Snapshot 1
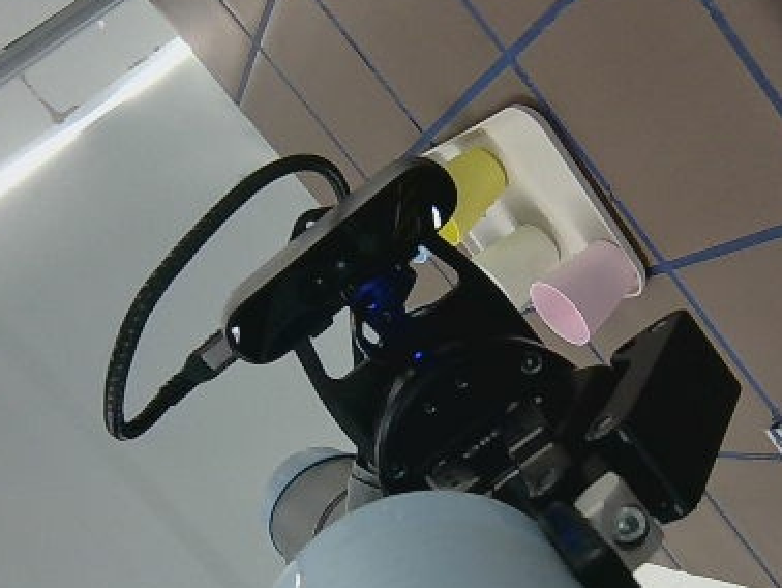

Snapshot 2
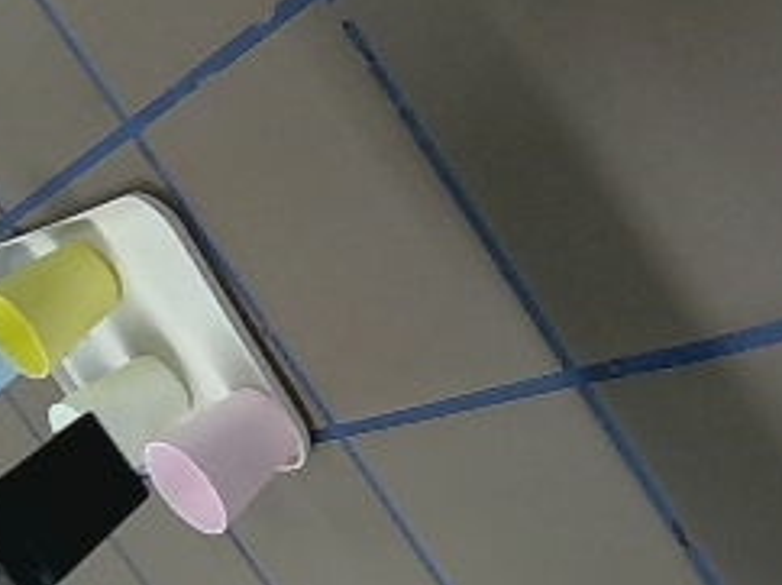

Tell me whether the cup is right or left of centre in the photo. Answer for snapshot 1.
Right
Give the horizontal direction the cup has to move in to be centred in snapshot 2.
Right
